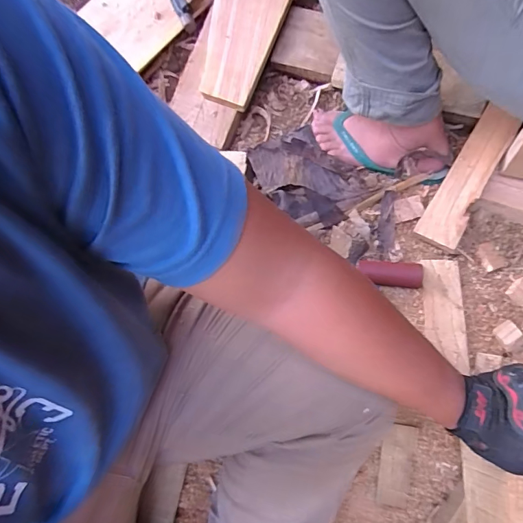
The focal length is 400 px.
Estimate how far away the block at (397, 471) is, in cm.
58.5
